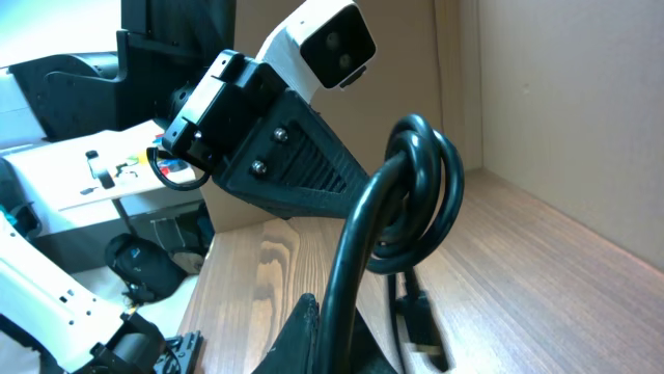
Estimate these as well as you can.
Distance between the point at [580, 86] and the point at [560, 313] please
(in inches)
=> around 14.9 in
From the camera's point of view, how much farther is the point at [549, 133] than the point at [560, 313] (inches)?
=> around 7.6 in
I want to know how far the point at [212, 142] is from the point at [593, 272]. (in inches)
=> around 24.4 in
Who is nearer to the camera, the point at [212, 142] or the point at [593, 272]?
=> the point at [212, 142]
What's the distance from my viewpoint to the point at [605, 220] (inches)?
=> around 23.1 in
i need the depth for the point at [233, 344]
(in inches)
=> around 22.1 in
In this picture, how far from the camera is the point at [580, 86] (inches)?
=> around 22.5 in
